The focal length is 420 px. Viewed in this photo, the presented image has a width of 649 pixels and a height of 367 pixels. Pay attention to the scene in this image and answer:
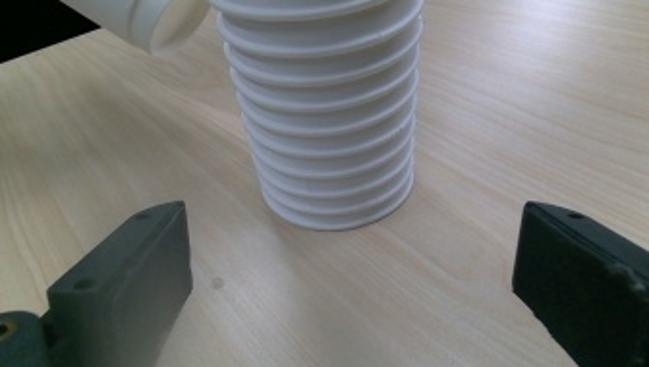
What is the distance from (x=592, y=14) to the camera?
1.219ft

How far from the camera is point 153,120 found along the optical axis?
1.031 feet

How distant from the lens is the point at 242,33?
0.159 m

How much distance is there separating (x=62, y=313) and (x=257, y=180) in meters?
0.188

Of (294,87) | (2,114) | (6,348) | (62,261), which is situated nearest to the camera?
(6,348)

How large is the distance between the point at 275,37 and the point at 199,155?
0.144 meters

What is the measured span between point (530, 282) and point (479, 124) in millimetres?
193

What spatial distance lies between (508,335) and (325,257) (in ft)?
0.276

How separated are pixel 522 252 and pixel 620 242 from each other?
0.85 inches

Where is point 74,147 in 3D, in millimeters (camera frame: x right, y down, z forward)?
(-181, -26, 299)

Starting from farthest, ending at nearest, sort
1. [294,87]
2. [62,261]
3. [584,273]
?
1. [62,261]
2. [294,87]
3. [584,273]

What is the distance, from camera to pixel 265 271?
198 millimetres

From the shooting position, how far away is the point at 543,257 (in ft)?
0.291

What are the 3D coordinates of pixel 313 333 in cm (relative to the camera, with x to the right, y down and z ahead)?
(-0.4, 6.2, 17.1)

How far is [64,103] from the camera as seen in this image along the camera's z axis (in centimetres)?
35.2

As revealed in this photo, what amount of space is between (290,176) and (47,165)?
19.9 cm

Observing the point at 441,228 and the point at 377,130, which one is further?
the point at 441,228

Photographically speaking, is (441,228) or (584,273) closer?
(584,273)

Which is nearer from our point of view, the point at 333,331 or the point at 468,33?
the point at 333,331

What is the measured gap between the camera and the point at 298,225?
21.5 centimetres

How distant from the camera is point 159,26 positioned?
220 millimetres

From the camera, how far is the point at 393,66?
0.547 ft

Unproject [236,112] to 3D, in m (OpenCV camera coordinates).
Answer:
(-0.065, -0.052, 0.309)
